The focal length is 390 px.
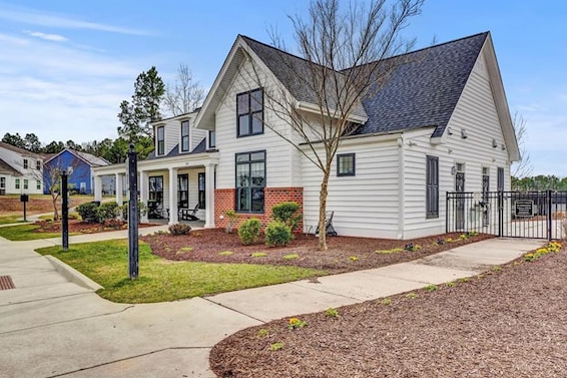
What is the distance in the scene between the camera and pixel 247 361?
3186 millimetres

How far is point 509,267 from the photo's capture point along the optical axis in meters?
7.19

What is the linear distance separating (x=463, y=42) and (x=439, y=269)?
11263 millimetres

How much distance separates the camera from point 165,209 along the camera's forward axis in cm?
2207

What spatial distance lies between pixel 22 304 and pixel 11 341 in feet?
6.04

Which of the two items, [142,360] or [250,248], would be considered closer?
[142,360]

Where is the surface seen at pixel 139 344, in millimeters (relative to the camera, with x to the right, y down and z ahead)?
(-1380, 1493, 3743)

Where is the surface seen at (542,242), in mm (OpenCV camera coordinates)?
(7292, 1493, 10639)

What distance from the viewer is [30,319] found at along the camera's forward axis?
4781mm

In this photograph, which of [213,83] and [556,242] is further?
[213,83]

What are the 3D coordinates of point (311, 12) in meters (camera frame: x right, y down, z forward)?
(0.67, -4.29, 9.38)

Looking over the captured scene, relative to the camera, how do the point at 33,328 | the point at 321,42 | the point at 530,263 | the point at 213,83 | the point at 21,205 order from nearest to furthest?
1. the point at 33,328
2. the point at 530,263
3. the point at 321,42
4. the point at 213,83
5. the point at 21,205

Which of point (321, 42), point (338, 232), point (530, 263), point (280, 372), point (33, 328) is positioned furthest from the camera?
point (338, 232)

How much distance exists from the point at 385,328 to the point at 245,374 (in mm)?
1605

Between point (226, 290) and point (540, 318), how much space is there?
401 centimetres

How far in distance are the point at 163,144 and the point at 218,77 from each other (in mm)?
8244

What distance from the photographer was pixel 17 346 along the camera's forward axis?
12.6ft

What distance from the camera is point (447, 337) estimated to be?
3546mm

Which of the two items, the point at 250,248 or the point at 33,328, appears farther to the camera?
the point at 250,248

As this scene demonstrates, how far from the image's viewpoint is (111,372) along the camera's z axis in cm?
315

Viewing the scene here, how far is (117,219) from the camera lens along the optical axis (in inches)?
767

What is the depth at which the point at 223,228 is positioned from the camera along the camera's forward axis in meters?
15.8

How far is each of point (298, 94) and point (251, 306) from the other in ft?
30.5
